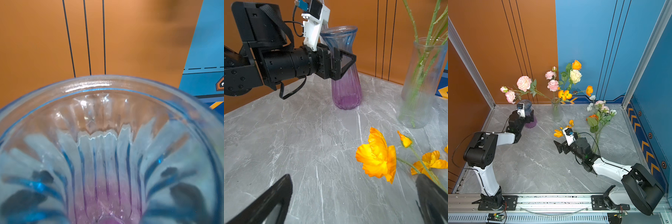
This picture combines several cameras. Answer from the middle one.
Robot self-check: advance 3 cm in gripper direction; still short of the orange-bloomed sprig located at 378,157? Yes
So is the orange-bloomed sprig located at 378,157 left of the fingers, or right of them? Right
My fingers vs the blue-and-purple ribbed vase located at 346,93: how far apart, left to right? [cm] 1.8 cm to the left
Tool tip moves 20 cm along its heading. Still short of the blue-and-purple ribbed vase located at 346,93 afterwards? Yes
